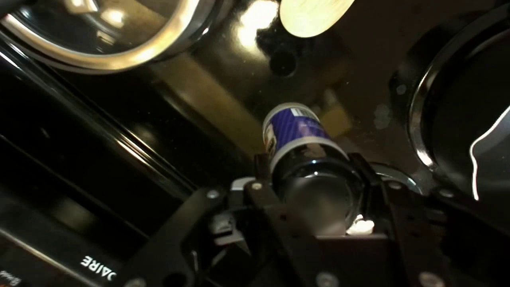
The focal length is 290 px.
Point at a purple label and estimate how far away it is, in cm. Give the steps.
Position in the image: (295, 124)
Endpoints: (264, 137), (317, 120)
Apparent span = sqrt((317 - 264)^2 + (137 - 120)^2) = 56 px
Physical span: about 4.0 cm
Distance from the camera = focal length * physical span / apparent span = 290 * 4.0 / 56 = 20.7 cm
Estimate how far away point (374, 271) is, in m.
0.083
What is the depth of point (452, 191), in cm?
11.9
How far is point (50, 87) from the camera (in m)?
0.356
